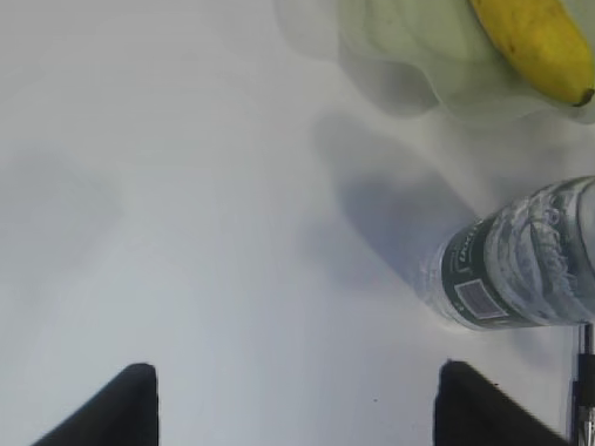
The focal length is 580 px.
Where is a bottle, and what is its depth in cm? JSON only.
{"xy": [569, 254], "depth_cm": 21.5}
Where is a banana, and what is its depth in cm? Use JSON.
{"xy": [527, 24], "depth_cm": 33.1}
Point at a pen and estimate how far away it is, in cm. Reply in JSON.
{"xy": [587, 379], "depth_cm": 33.4}
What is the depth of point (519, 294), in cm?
24.6
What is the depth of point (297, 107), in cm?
34.5
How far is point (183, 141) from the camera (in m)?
0.333
